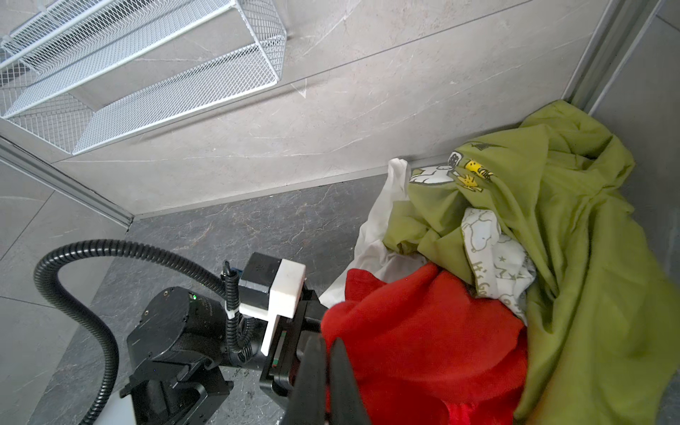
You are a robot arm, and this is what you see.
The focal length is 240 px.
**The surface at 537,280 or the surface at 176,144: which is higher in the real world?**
the surface at 176,144

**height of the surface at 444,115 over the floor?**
81 mm

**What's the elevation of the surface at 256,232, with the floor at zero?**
0 mm

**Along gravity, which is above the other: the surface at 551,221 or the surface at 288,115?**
the surface at 288,115

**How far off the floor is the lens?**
423 mm

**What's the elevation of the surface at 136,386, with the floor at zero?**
241 mm

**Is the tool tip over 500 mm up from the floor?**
nope

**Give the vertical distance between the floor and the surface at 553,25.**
182 mm

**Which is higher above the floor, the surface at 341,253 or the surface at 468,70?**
the surface at 468,70

